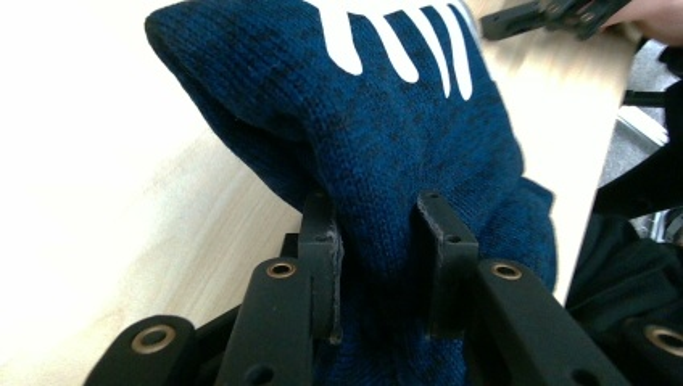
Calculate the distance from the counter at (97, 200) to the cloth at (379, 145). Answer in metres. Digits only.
0.168
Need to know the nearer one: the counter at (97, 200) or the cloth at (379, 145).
cloth
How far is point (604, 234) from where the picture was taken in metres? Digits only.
0.371
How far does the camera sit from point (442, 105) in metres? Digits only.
0.133
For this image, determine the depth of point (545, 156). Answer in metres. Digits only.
0.266
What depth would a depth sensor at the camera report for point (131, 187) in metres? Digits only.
0.187
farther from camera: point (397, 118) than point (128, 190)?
No
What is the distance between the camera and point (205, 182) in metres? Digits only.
0.198
